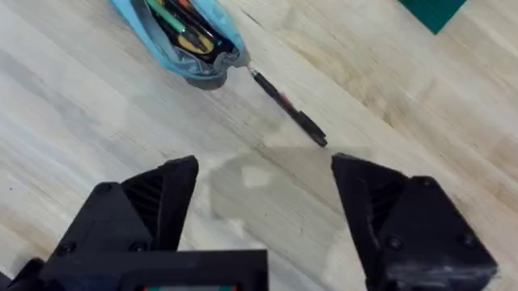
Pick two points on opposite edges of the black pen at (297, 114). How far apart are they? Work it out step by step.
True span: about 14.3 cm
Edge pixels: (248, 65), (326, 143)
Span in the image = sqrt((326 - 248)^2 + (143 - 65)^2) = 110 px
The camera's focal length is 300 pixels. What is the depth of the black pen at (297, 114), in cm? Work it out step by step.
Distance from the camera = focal length * true span / span in the image = 300 * 14.3 / 110 = 39.0 cm
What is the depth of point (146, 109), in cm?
37.9
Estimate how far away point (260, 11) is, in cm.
38.6
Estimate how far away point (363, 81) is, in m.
0.390
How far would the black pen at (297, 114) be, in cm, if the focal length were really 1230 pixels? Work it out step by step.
Distance from the camera = focal length * true span / span in the image = 1230 * 14.3 / 110 = 159.9 cm
